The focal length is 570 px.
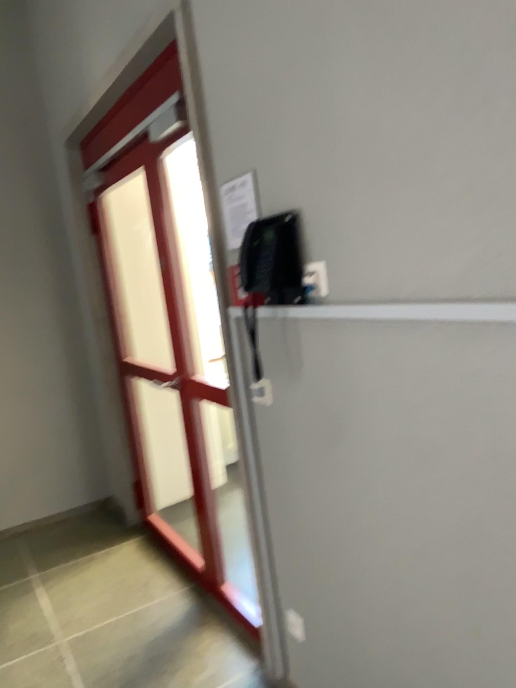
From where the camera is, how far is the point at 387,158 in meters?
1.19

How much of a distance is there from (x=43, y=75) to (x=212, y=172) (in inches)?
92.3

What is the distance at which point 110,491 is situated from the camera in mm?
4031

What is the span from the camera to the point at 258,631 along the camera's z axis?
7.67 ft

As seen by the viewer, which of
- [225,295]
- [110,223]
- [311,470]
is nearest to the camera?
[311,470]

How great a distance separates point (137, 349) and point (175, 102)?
2.13 meters

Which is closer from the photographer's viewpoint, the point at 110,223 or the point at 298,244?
the point at 298,244

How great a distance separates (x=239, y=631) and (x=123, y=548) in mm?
1161

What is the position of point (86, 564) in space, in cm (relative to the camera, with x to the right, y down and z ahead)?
(-98, 126, 322)

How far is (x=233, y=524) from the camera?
351 cm

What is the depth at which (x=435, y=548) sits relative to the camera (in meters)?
1.27

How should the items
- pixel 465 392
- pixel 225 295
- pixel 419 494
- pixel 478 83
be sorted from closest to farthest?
pixel 478 83, pixel 465 392, pixel 419 494, pixel 225 295

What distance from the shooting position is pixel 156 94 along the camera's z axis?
7.38ft

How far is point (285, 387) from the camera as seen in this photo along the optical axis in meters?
1.72

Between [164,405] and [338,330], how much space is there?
2507mm

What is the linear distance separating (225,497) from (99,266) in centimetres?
181

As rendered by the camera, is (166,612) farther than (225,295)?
Yes

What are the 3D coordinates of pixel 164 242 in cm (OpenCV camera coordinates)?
(-42, -44, 250)

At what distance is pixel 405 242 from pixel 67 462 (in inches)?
132

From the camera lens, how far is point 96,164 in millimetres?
3117

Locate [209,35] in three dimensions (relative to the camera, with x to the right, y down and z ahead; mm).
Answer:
(-149, -928, 1719)

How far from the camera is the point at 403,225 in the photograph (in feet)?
3.89

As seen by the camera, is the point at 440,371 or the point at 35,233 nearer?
the point at 440,371
